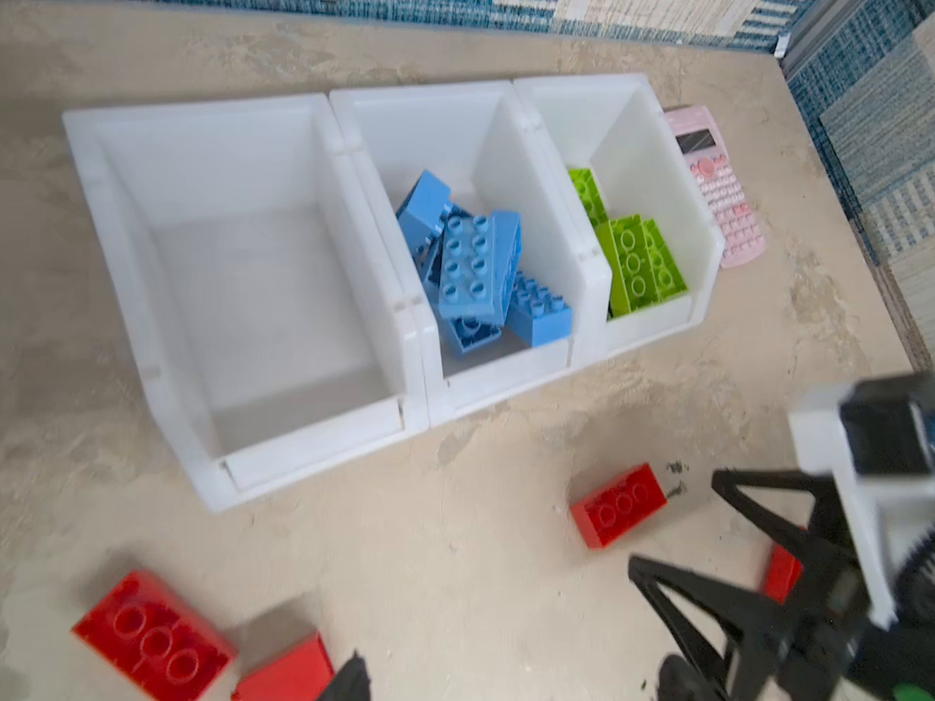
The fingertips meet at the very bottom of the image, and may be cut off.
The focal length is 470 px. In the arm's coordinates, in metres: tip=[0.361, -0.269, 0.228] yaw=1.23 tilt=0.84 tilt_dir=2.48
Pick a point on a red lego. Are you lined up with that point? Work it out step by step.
Red lego: pixel (144, 629)
Going straight down, the gripper lands at: (390, 609)
Gap right in the image ~ -0.117 m
Gap up in the image ~ -0.005 m
Image right, in the arm's axes = (cos(yaw), sin(yaw)) = (cos(1.23), sin(1.23)) = (0.334, 0.942)
Image up, in the arm's axes = (-sin(yaw), cos(yaw)) = (-0.942, 0.334)
Move = gap right * image right + gap up * image up = -0.117 * (0.334, 0.942) + (-0.005) * (-0.942, 0.334) = (-0.034, -0.112) m
Goal = tip + move = (0.361, -0.269) + (-0.034, -0.112) = (0.327, -0.381) m
Length of the move = sqrt((-0.034)**2 + (-0.112)**2) = 0.117 m
Lined up (within 0.02 m)? 0.117 >= 0.02, so no
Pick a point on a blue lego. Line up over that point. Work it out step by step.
Blue lego: pixel (542, 314)
Going straight down, the gripper lands at: (390, 609)
Gap right in the image ~ 0.076 m
Gap up in the image ~ 0.167 m
Image right, in the arm's axes = (cos(yaw), sin(yaw)) = (cos(1.23), sin(1.23)) = (0.334, 0.942)
Image up, in the arm's axes = (-sin(yaw), cos(yaw)) = (-0.942, 0.334)
Move = gap right * image right + gap up * image up = 0.076 * (0.334, 0.942) + 0.167 * (-0.942, 0.334) = (-0.132, 0.127) m
Goal = tip + move = (0.361, -0.269) + (-0.132, 0.127) = (0.229, -0.142) m
Length of the move = sqrt((-0.132)**2 + 0.127**2) = 0.183 m
Already lined up (within 0.02 m)? 0.183 >= 0.02, so no
